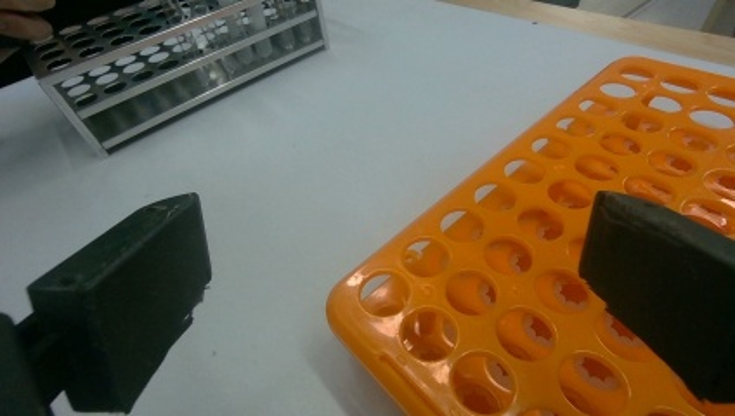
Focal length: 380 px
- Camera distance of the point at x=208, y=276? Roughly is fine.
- 9 centimeters
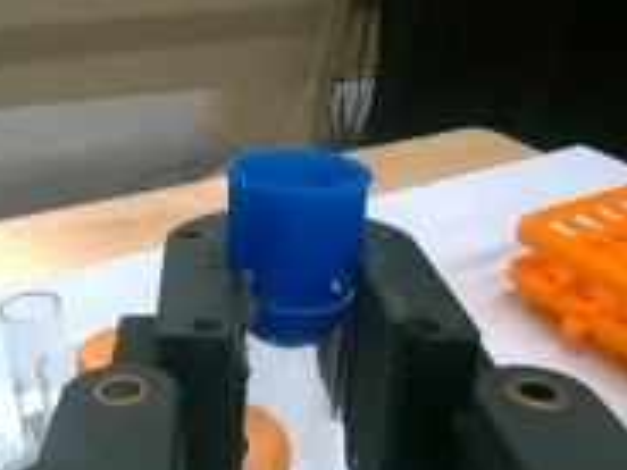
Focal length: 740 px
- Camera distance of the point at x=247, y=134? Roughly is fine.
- 221 centimeters
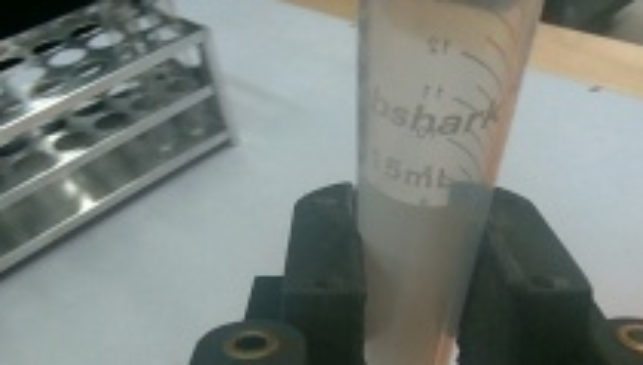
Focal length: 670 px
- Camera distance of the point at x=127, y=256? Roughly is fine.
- 34 centimeters
